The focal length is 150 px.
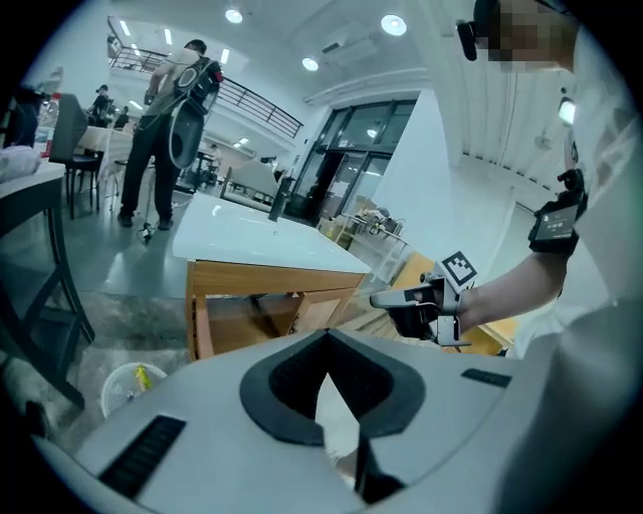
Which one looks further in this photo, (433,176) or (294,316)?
(433,176)

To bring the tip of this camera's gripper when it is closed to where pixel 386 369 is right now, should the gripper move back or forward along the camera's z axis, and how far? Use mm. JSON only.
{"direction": "back", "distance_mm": 50}

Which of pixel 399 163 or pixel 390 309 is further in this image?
pixel 399 163

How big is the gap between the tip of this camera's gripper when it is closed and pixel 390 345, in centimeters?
4.4

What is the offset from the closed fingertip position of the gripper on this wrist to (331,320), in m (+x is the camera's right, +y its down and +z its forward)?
(0.027, 0.235, 0.536)

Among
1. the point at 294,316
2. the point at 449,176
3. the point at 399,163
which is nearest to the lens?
the point at 294,316

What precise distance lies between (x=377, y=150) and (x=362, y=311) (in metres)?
3.723

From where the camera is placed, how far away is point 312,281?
414mm

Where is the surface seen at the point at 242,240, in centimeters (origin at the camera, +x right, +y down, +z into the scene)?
(-17.0, -3.3, 29.8)

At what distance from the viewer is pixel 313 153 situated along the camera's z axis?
174.80 inches

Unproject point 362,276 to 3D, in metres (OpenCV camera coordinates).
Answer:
(0.158, 0.083, 0.603)

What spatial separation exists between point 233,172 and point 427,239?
271.1 cm

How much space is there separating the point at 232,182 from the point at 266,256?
1171mm

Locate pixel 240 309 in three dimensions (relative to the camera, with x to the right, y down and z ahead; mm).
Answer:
(-329, 214, 543)

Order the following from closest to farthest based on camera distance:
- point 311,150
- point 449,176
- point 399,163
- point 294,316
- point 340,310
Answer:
point 294,316 → point 340,310 → point 449,176 → point 399,163 → point 311,150

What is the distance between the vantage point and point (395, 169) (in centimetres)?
262.3

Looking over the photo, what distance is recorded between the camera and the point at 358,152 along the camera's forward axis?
3.560 m

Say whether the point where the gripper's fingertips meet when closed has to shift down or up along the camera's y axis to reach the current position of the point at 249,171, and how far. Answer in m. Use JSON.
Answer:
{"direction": "up", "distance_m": 0.797}

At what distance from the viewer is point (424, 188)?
225.0 cm

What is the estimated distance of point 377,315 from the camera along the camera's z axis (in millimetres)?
1508

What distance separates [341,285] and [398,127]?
4522 millimetres

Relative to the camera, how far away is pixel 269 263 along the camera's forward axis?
298mm

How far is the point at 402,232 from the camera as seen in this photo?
198.9cm

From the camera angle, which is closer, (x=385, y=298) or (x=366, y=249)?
(x=385, y=298)

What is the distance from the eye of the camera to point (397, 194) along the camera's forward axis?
257.2 cm

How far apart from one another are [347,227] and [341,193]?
63.07 inches

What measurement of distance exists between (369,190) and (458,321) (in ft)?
12.108
